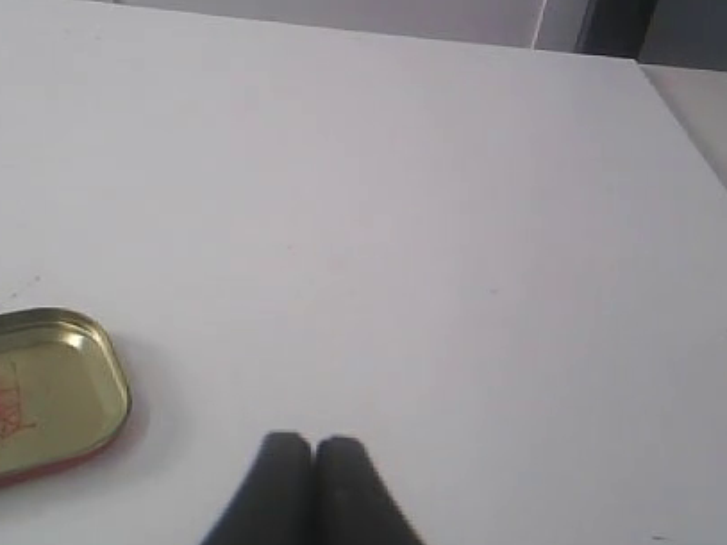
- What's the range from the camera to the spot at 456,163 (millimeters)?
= 535
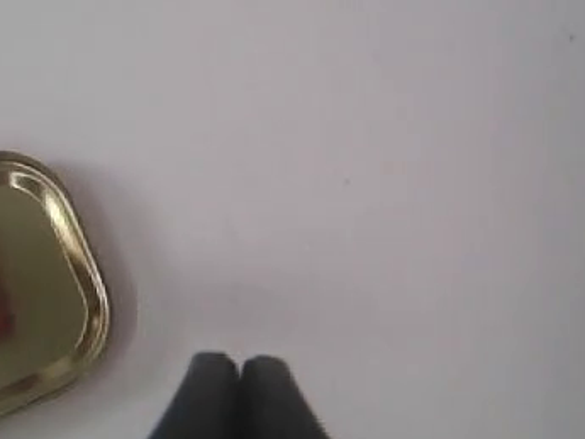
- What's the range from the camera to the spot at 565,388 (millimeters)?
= 288
